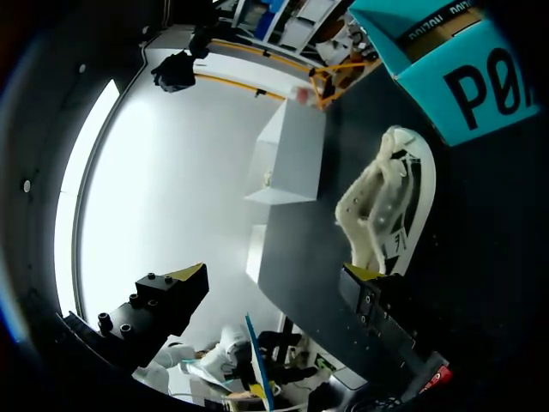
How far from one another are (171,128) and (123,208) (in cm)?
93.0

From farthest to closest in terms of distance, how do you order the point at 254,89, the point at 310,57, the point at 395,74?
the point at 310,57, the point at 254,89, the point at 395,74

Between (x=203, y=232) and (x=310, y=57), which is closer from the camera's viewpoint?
(x=203, y=232)

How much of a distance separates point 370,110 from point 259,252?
3.909ft

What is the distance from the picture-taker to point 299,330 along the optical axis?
59.64 inches

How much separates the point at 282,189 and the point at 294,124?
0.653 ft

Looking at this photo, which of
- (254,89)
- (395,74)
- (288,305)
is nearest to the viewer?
(395,74)

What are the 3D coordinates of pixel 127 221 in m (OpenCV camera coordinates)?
(-1.393, 0.172, 1.283)

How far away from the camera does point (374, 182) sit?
22.6cm

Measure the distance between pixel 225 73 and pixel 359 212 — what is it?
2.439 meters

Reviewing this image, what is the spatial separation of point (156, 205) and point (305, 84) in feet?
7.155

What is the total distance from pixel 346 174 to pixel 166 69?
1.571 meters

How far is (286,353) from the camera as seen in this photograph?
4.754ft

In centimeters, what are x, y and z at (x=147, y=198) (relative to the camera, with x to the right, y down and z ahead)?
(-119.2, -4.6, 138.4)

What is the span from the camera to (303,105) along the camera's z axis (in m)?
0.506

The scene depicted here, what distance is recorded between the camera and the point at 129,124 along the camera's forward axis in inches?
53.01

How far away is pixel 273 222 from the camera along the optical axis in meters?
0.791

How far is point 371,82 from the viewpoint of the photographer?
13.06 inches

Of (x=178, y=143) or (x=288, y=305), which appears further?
(x=178, y=143)

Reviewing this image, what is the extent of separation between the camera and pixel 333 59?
167.9cm

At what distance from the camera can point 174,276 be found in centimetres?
7.6

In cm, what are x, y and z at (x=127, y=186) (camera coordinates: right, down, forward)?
(-142.4, -16.3, 131.4)

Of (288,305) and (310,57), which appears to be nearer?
(288,305)
